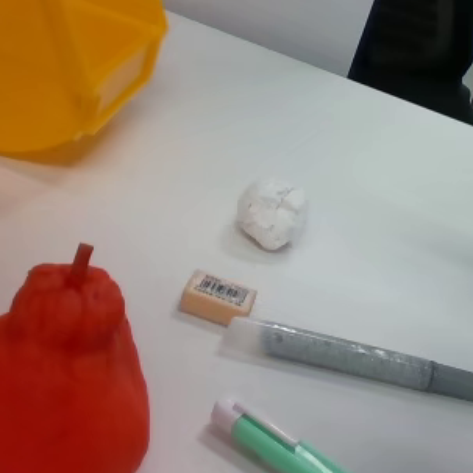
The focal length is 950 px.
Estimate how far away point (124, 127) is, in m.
0.604
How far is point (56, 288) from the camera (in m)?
0.310
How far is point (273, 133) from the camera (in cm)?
67.6
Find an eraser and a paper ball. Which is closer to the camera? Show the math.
Eraser: pixel (217, 295), depth ~ 44.4 cm
Paper ball: pixel (269, 214), depth ~ 51.4 cm
Compare the depths: 44.4 < 51.4
Closer: eraser
